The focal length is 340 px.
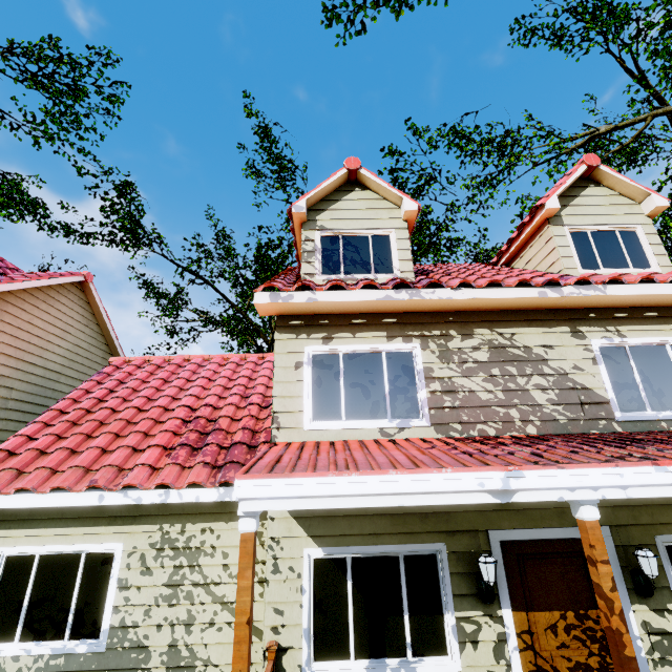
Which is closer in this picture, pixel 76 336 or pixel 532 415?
pixel 532 415

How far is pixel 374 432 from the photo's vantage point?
5293 mm

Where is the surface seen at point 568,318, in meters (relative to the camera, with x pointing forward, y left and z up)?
(6.03, -4.17, 0.31)

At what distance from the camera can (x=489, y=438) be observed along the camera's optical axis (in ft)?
16.4

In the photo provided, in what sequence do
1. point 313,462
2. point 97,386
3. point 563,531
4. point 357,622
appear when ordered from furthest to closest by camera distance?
point 97,386 → point 563,531 → point 357,622 → point 313,462

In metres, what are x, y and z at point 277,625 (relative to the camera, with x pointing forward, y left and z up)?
(4.40, 0.76, -3.79)

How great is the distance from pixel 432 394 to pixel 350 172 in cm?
474

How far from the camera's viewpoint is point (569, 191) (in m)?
7.10

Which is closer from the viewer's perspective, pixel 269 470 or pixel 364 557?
pixel 269 470

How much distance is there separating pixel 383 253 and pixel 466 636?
5.99 meters

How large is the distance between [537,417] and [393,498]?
3491 mm

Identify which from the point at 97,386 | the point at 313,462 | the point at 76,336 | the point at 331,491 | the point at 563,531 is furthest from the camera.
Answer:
the point at 76,336

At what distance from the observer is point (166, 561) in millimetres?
5402

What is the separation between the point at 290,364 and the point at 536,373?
13.6 feet

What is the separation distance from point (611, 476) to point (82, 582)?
7.45 meters

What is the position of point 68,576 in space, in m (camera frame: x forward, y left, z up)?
(5.36, 4.26, -3.84)

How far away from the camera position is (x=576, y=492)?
3209 millimetres

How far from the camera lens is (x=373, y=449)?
4.40 m

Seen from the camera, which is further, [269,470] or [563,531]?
[563,531]

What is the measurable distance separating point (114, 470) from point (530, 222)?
364 inches

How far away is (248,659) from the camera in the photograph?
2855mm

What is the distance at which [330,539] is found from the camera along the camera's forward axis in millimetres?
4762

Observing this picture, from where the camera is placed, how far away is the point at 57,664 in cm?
493
